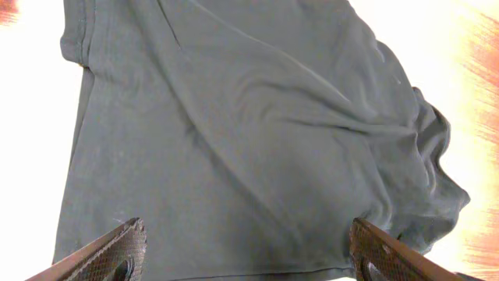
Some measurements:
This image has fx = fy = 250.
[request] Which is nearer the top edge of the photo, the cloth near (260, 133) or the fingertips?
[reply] the cloth near (260, 133)
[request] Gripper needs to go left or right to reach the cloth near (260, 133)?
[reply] right
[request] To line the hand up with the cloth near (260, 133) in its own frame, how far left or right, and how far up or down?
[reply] right 0.6 in / down 2.5 in
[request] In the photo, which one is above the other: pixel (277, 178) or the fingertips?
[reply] pixel (277, 178)
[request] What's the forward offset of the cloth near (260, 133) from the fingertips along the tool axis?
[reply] 9.1 in
